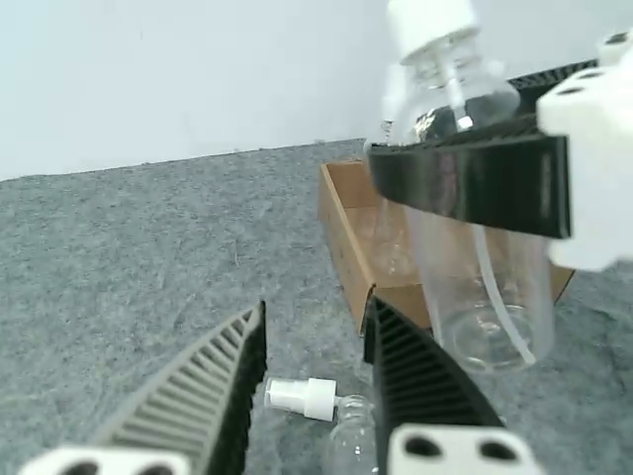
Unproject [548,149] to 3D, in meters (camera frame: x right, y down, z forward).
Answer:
(0.047, -0.018, 0.090)

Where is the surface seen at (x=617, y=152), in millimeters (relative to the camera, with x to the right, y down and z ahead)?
(57, -16, 84)

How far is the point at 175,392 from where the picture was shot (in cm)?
8.9

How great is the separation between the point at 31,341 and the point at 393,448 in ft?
0.90

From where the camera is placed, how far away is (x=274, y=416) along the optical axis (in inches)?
9.51

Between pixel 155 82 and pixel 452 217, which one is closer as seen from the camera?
pixel 452 217

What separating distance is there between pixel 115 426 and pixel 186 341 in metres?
0.20

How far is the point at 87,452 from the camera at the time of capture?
7.1cm

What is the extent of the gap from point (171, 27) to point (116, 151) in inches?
4.93

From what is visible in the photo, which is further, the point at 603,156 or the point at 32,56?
the point at 32,56

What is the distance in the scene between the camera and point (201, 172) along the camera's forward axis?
1.312 feet

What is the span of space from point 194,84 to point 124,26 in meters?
0.07

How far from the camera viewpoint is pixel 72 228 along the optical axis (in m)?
0.34

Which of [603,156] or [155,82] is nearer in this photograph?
[603,156]

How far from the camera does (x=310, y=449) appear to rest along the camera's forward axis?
23.0 centimetres

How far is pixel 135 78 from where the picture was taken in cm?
38.9

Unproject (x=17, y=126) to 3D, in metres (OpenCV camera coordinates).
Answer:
(-0.256, -0.099, 0.385)

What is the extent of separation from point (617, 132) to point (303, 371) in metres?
0.21

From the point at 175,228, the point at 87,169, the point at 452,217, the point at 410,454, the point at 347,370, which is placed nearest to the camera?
the point at 410,454

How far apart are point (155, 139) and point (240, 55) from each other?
0.11 m

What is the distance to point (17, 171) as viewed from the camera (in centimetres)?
40.5

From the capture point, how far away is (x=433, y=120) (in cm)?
13.0

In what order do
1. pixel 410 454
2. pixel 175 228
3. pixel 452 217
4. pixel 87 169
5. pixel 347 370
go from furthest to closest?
pixel 87 169, pixel 175 228, pixel 347 370, pixel 452 217, pixel 410 454
